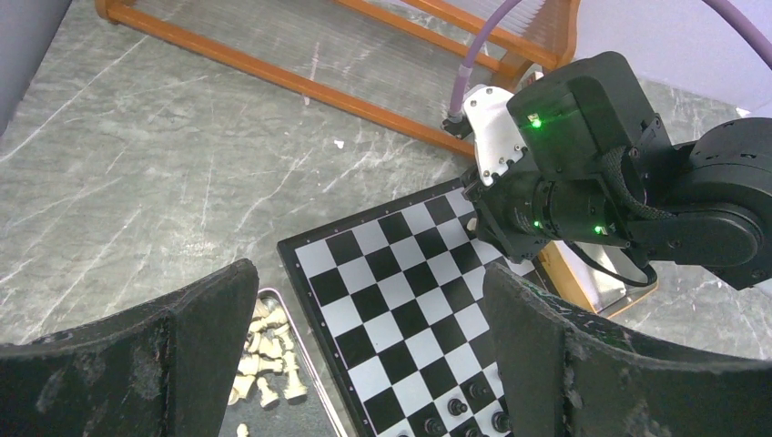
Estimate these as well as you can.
Compared with the fingertips, the white pawn at (269, 396) sits off to the side by 9.6 cm to the left.
To be level with the white pawn at (269, 396), the gripper must still advance 1.6 cm.
The board at (387, 268) sits 27.2 cm from the gripper's fingertips.
The along-axis distance from the fingertips to the cream-white pawn at (296, 389) works out to 2.5 cm.
For the fingers to line up with the cream-white pawn at (296, 389), the hand should shift 7.5 cm to the left.
